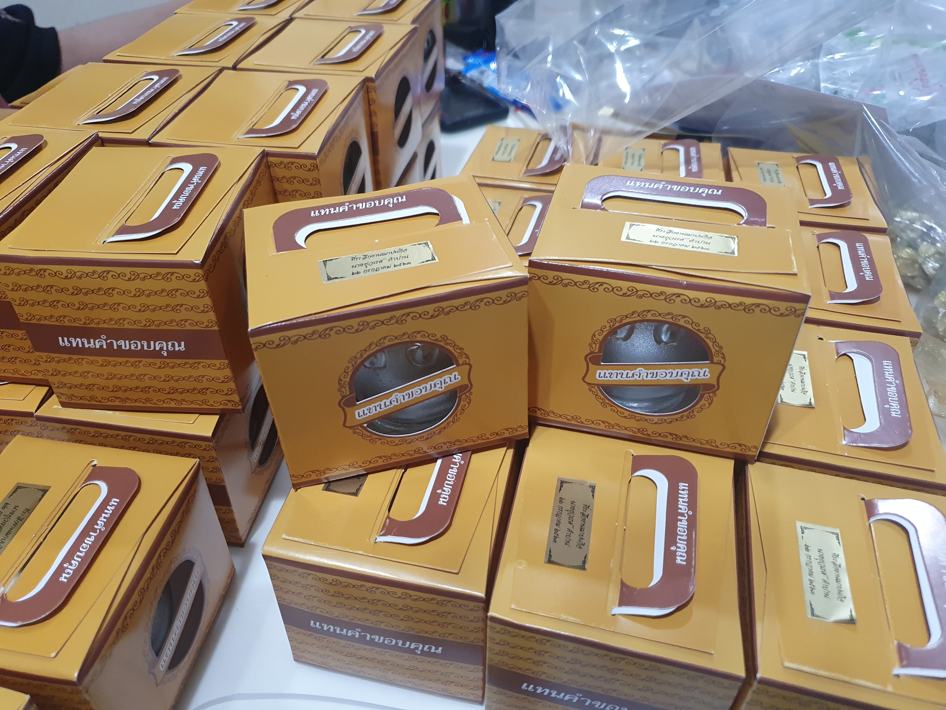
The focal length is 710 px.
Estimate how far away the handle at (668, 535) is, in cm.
32.6
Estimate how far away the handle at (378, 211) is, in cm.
34.8
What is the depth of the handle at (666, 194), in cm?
32.9
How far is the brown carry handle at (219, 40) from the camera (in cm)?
52.5
